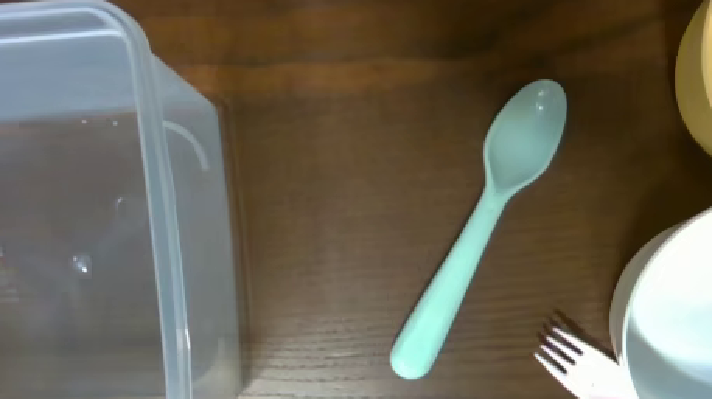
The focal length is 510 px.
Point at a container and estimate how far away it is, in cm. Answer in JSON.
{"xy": [53, 311], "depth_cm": 28.2}
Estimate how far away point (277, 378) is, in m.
0.275
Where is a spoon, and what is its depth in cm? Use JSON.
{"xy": [527, 126], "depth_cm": 24.0}
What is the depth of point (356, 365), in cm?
27.0
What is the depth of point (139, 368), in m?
0.281
